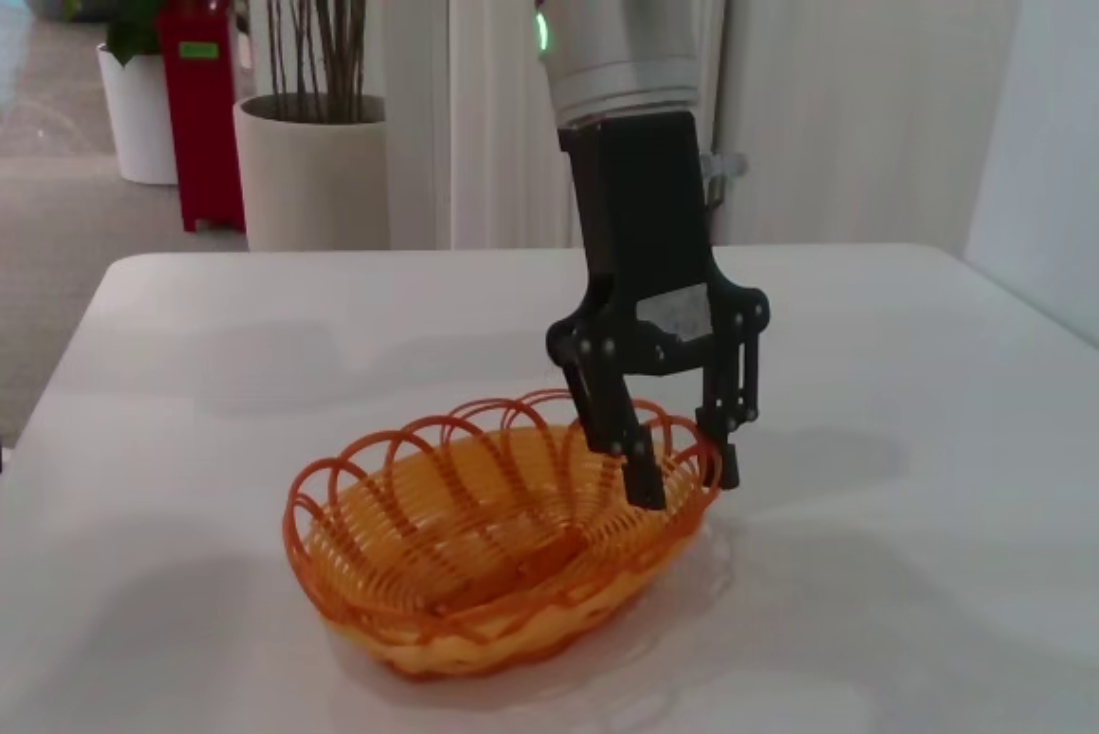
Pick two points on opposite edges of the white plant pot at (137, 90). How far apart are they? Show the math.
Actual size: about 35.5 cm
Edges: (130, 58), (151, 182)
Apparent size = sqrt((151 - 130)^2 + (182 - 58)^2) = 126 px
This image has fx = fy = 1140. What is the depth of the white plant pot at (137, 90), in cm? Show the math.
Depth = focal length * actual size / apparent size = 1140 * 35.5 / 126 = 321.2 cm
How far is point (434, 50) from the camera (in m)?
1.861
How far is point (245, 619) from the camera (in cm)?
41.3
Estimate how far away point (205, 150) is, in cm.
318.3
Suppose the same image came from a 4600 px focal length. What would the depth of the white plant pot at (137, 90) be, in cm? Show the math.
Depth = focal length * actual size / apparent size = 4600 * 35.5 / 126 = 1296.0 cm
